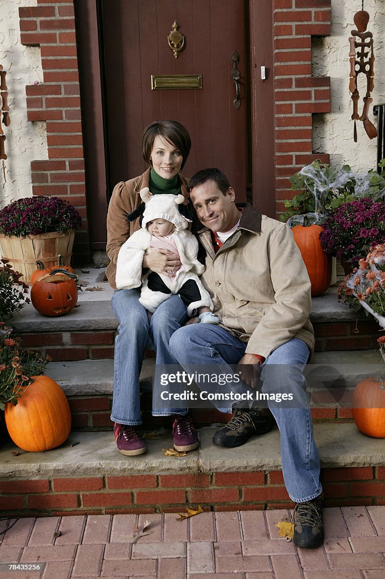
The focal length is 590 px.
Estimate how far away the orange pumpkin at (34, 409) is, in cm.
263.1
